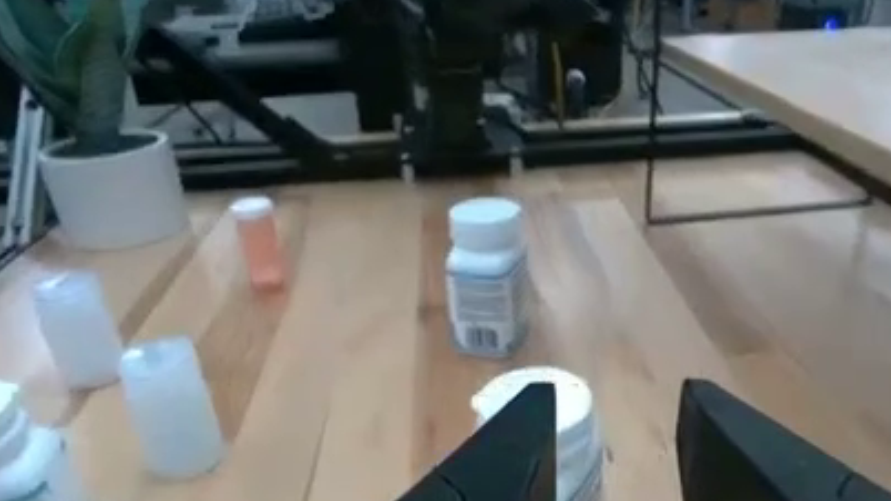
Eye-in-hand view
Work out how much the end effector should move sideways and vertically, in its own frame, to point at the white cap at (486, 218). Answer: Left: 4.7 cm; down: 4.5 cm.
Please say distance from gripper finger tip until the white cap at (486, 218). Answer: Roughly 29.3 cm.
